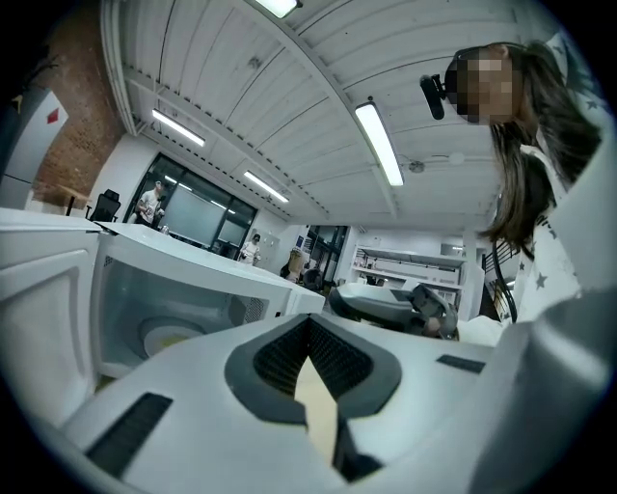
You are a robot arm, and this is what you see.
Q: What distance separates the surface at [203, 197] from the camera? I need it in feet. Roughly is fine. Say it as you would aloud.
A: ten feet
Q: What distance separates the surface at [360, 124] from the camera? I need it in feet. Roughly is fine. Say it as you would aloud.
A: four feet
Q: What distance separates the surface at [340, 116] from the camera? I need it in feet. Roughly is fine. Say it as you would aloud.
A: four feet
Q: What distance separates the surface at [199, 149] from the camera? I need it in feet. Roughly is fine. Say it as you would aloud.
A: seven feet
